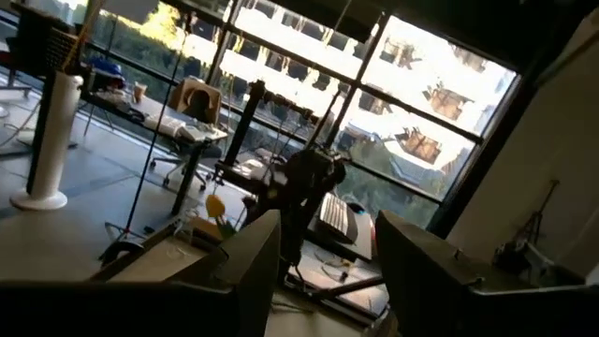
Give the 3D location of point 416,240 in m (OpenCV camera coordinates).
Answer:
(0.030, 0.018, 0.079)

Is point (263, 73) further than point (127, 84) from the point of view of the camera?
Yes

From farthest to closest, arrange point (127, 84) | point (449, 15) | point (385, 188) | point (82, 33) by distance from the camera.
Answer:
point (385, 188) → point (449, 15) → point (127, 84) → point (82, 33)

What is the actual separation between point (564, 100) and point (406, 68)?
1.597 m

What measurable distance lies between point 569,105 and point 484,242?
1.682 m

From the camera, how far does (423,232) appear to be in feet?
0.279

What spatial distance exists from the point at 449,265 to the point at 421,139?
3.887 meters

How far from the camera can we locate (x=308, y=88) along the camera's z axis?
3.568 meters

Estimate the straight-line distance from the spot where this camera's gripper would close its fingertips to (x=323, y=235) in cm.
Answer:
120.6

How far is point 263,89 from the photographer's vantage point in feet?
4.232

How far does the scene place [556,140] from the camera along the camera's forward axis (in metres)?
3.155

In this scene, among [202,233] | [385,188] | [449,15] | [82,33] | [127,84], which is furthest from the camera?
[385,188]

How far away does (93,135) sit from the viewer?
3.405 m

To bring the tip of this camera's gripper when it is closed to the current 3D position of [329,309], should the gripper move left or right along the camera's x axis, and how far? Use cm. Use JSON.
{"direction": "right", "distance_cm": 7.6}

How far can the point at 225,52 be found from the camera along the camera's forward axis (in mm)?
3504

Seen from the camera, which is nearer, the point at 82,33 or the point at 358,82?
the point at 82,33

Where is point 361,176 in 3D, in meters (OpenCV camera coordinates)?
(0.746, 0.062, 3.818)

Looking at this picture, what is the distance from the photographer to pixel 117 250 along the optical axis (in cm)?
78.0

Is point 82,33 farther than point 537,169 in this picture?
No

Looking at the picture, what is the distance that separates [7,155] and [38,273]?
4.709 feet

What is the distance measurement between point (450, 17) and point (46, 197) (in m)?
4.021

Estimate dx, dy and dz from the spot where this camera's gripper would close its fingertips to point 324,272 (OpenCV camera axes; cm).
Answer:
(6.9, 34.7, 98.5)

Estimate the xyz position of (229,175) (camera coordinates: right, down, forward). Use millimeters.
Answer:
(-315, 17, 1313)

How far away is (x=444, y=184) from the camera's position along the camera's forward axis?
3.790m

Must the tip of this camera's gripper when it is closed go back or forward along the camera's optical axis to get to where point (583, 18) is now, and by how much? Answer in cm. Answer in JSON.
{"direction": "forward", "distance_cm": 58.1}

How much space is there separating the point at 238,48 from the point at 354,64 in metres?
1.350

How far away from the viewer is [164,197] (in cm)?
285.3
